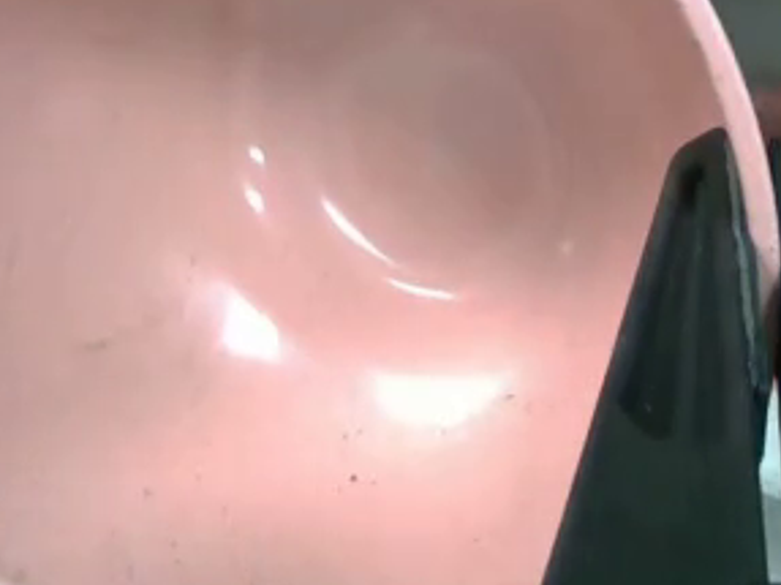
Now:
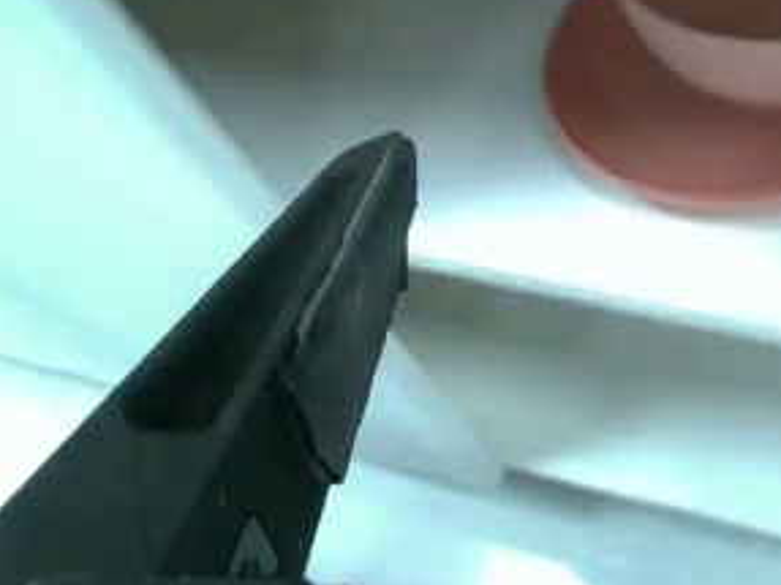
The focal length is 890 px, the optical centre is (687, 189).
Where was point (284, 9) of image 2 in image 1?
hidden
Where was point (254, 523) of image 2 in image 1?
on the gripper
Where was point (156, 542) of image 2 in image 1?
on the gripper
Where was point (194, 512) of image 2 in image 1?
on the gripper
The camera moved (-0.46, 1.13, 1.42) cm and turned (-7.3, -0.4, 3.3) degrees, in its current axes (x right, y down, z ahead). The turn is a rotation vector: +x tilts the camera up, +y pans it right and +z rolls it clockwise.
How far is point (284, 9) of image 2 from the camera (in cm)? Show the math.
Match in image 1: hidden, so can't triangulate
Depth ≈ 50.5 cm
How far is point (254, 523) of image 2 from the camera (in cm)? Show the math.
Match in image 1: it moves with the camera, so can't triangulate
Depth ≈ 7.7 cm
